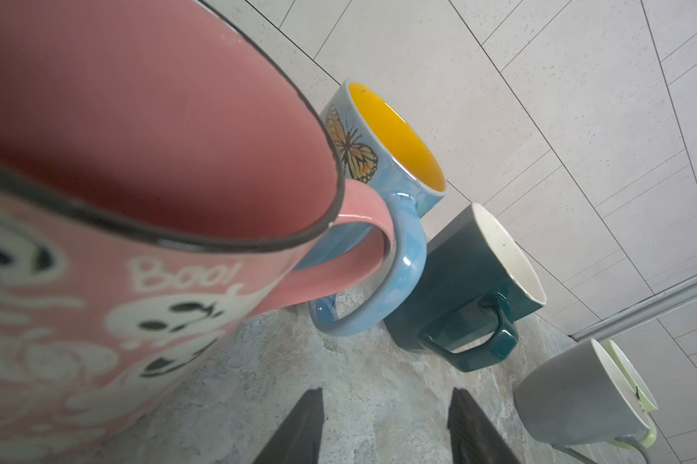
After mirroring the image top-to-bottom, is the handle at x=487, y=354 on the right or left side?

Right.

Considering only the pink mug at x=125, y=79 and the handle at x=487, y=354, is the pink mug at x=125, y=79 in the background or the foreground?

The foreground.

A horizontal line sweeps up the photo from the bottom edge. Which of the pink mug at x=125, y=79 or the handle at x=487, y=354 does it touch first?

The handle.

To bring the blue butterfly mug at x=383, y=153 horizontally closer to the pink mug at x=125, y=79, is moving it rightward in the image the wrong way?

Yes.

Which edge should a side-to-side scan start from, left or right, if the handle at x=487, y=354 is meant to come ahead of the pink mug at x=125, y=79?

Right.

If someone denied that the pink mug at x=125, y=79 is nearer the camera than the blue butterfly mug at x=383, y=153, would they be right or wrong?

Wrong.

